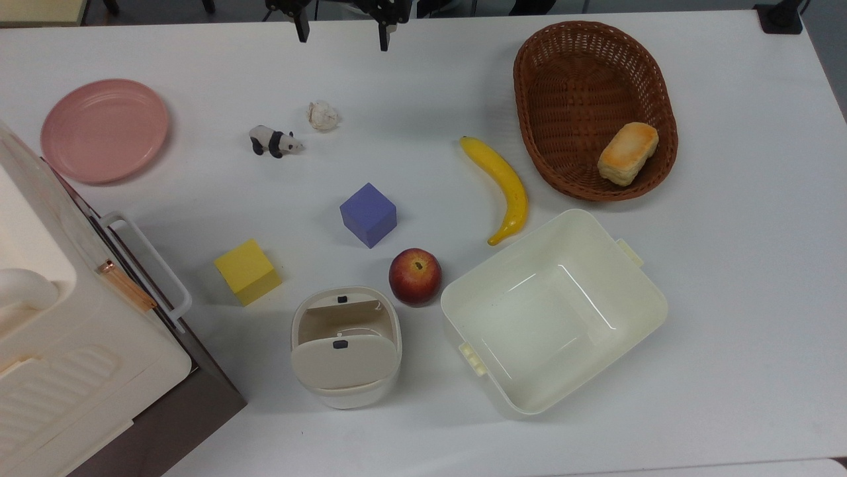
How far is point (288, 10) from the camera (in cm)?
62.1
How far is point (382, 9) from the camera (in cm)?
62.2
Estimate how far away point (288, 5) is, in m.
0.618
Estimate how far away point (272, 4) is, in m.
0.618
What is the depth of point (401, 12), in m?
0.602
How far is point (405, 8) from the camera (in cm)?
61.3
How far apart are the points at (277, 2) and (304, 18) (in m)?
0.043
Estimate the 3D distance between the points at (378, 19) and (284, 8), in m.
0.103
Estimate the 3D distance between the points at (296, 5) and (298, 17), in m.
0.019
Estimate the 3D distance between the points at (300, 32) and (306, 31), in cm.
1.5
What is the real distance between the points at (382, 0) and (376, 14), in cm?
2.0
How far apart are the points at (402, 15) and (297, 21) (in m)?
0.118
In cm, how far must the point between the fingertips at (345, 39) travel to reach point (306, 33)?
4.4
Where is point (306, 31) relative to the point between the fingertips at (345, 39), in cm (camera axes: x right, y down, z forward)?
-4.3, -0.9, -0.1
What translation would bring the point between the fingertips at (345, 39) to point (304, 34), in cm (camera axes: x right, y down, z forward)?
-4.4, -0.3, -0.6
